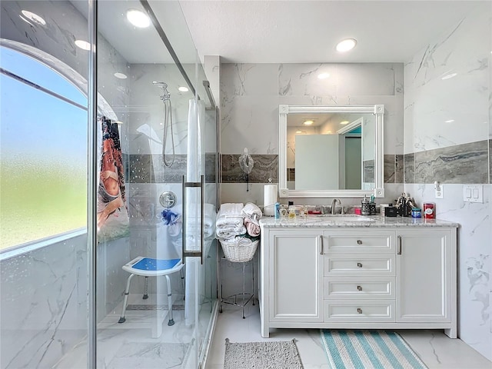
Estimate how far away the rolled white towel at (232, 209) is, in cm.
213.9
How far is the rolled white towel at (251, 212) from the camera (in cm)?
205.8
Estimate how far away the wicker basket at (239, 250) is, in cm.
201.2
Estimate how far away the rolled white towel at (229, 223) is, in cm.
200.4
